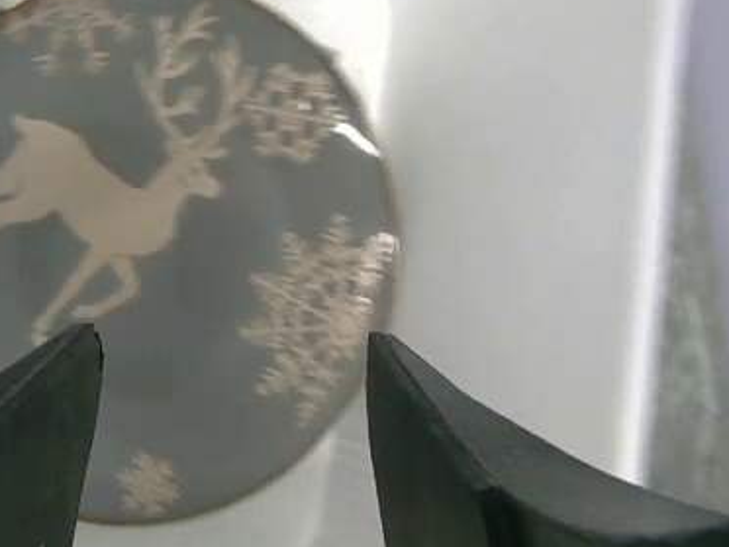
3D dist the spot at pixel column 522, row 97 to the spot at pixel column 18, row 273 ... 214 mm
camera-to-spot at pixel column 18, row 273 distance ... 276 mm
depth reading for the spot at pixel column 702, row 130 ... 636 mm
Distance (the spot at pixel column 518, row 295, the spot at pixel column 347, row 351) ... 85 mm
